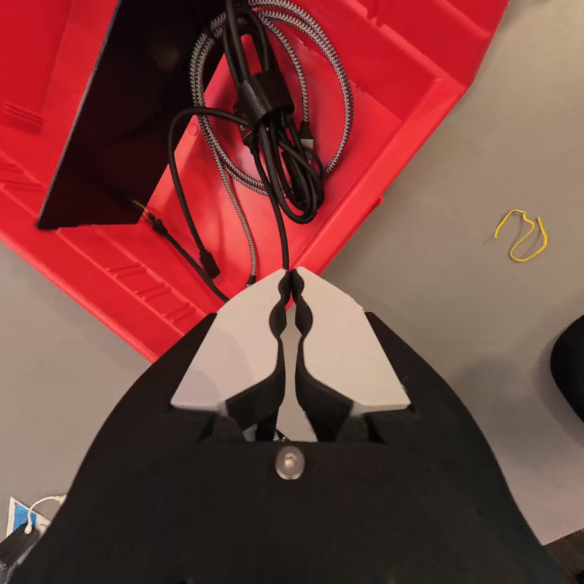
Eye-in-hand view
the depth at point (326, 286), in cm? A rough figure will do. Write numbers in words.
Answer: Eleven centimetres.
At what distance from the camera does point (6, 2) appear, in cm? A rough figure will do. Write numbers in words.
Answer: Seventeen centimetres.
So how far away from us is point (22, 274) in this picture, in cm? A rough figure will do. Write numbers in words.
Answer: Thirty-four centimetres.
